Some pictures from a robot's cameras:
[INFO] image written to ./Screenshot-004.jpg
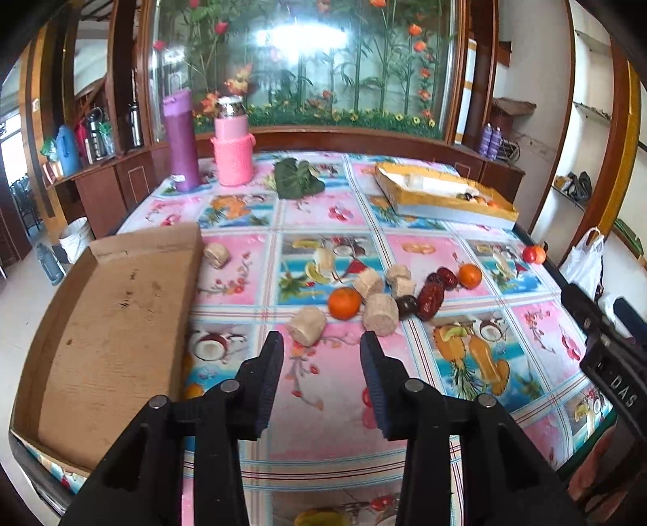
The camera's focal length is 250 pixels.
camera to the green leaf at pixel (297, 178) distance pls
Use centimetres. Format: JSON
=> {"answer_cm": 43.0}
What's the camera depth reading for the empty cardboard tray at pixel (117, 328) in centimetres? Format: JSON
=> {"answer_cm": 19.5}
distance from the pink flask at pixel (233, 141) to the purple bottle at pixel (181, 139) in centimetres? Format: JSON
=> {"answer_cm": 11.7}
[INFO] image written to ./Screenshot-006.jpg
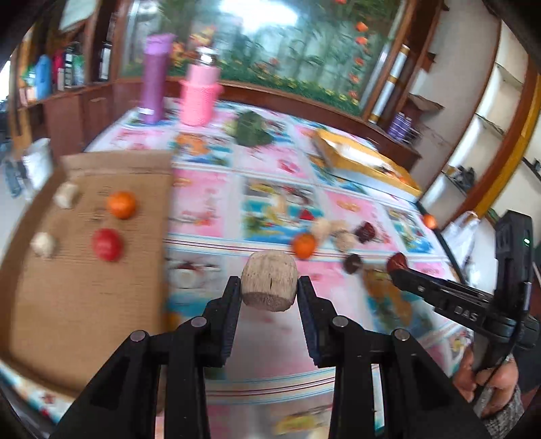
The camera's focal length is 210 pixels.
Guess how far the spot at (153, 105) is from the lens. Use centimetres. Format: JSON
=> {"answer_cm": 36.0}
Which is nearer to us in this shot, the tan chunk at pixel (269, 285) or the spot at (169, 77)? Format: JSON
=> {"answer": "tan chunk at pixel (269, 285)"}
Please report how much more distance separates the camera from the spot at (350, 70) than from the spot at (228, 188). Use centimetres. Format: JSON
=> {"answer_cm": 78.5}
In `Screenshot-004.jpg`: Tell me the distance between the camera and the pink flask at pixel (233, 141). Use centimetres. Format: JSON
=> {"answer_cm": 40.5}
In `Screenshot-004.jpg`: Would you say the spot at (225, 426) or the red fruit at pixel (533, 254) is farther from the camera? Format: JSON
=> {"answer": "red fruit at pixel (533, 254)"}
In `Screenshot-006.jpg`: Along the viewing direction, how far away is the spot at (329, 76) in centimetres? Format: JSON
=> {"answer_cm": 111.8}
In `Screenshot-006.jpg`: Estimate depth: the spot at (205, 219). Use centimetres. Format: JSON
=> {"answer_cm": 24.3}
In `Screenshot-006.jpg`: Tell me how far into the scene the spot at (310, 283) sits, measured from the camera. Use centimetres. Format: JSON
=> {"answer_cm": 10.8}
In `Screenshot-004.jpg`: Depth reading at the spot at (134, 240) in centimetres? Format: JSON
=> {"answer_cm": 28.2}
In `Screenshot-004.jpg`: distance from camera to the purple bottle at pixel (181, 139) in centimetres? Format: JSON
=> {"answer_cm": 39.1}
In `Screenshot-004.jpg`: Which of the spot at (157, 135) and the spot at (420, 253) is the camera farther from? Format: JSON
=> {"answer": "spot at (157, 135)"}
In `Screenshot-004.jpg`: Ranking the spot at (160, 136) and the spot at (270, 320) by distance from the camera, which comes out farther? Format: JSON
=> {"answer": "spot at (160, 136)"}
